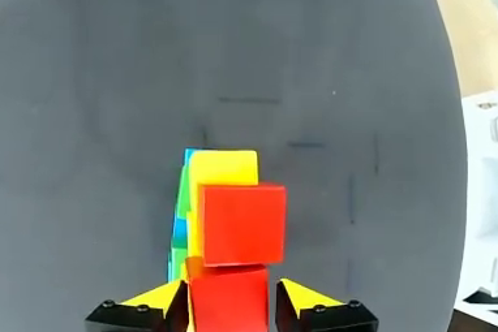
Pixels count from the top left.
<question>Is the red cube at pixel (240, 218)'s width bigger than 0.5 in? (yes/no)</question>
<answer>yes</answer>
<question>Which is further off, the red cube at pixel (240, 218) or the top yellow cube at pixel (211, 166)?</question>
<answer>top yellow cube</answer>
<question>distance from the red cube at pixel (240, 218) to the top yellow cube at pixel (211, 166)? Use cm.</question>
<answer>3.6</answer>
